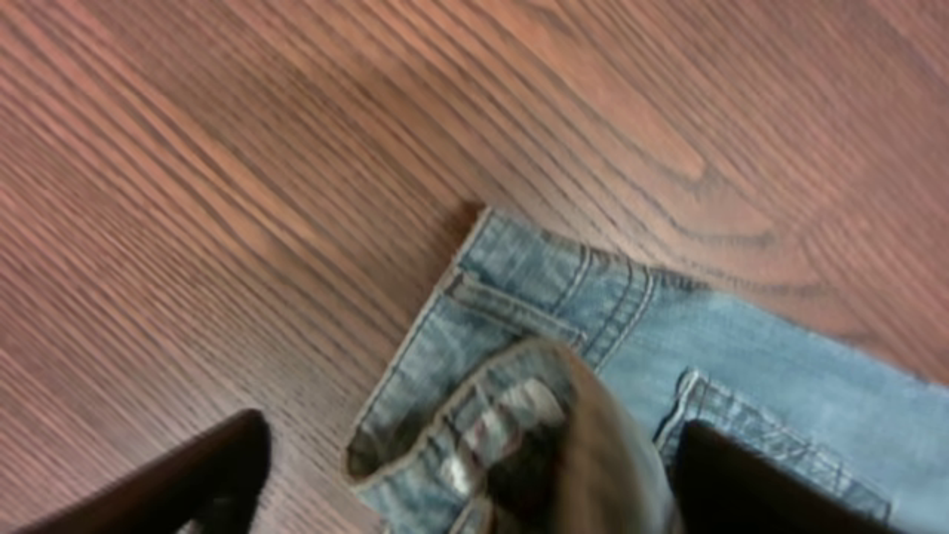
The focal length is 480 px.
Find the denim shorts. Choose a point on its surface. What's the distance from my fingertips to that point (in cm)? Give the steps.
Where the fingertips would meet: at (471, 438), depth ≈ 9.5 cm
Denim shorts: at (697, 358), depth ≈ 19.2 cm
Ahead = object depth - fingertip depth = 19.2 - 9.5 = 9.7 cm
Right of the fingertips ≈ 8.9 cm
Down from the fingertips ≈ 0.2 cm
Total distance = √(ahead² + right² + down²) = √(9.7² + 8.9² + 0.2²) = 13.2 cm
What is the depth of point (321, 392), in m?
0.187
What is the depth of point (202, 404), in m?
0.184
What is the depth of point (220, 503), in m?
0.078
